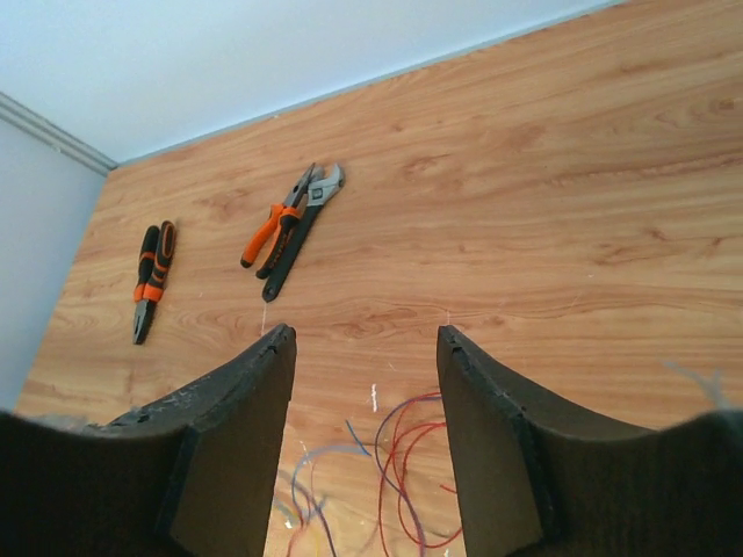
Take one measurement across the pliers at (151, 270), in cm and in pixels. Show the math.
Actual size: about 19.3 cm
Edges: (135, 344), (163, 222)
Size in pixels = sqrt((163 - 135)^2 + (344 - 222)^2) = 125 px
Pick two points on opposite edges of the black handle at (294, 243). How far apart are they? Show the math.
Actual size: about 13.1 cm
Edges: (265, 301), (313, 206)
Size in pixels = sqrt((313 - 265)^2 + (301 - 206)^2) = 106 px
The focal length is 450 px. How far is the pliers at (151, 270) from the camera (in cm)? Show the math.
Distance from the camera = focal length * actual size / size in pixels = 450 * 19.3 / 125 = 69.5 cm
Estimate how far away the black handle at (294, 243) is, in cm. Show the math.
Distance from the camera = focal length * actual size / size in pixels = 450 * 13.1 / 106 = 55.6 cm
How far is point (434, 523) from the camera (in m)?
0.359
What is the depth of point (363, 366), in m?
0.449
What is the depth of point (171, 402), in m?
0.084
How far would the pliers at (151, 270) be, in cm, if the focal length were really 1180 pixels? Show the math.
Distance from the camera = focal length * actual size / size in pixels = 1180 * 19.3 / 125 = 182.2 cm
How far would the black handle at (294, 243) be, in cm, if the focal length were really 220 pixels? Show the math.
Distance from the camera = focal length * actual size / size in pixels = 220 * 13.1 / 106 = 27.2 cm
